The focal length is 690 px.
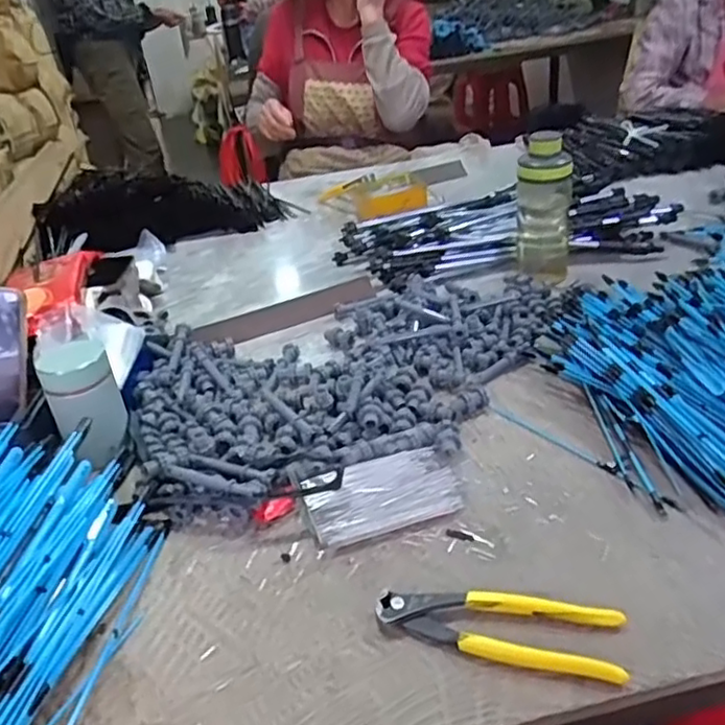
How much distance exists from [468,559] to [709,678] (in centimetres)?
17.8

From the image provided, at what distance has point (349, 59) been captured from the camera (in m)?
1.459

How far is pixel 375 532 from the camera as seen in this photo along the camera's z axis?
22.35 inches

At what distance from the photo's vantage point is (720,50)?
156.5cm

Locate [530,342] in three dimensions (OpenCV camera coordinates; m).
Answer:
(0.186, -0.023, 0.768)

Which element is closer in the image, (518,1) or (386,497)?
(386,497)

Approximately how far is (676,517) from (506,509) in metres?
0.133

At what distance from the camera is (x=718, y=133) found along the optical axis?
1.135m

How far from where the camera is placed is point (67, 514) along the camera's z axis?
0.531m

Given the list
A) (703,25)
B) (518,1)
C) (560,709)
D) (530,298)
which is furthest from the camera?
(518,1)

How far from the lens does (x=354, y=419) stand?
670mm

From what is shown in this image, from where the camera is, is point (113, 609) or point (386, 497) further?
point (386, 497)

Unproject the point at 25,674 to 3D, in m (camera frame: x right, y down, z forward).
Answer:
(-0.223, 0.206, 0.456)

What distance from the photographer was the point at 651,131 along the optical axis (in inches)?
47.38

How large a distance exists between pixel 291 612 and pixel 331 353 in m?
0.367

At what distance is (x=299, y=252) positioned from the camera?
1.086m

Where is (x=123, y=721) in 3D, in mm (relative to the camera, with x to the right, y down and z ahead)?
(-155, 234, 450)

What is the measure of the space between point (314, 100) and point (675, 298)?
1.045 meters

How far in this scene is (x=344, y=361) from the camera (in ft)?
2.531

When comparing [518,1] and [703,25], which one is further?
[518,1]

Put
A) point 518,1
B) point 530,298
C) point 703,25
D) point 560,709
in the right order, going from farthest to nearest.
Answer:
point 518,1, point 703,25, point 530,298, point 560,709

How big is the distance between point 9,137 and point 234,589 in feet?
7.631

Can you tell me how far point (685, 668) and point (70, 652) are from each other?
416 millimetres
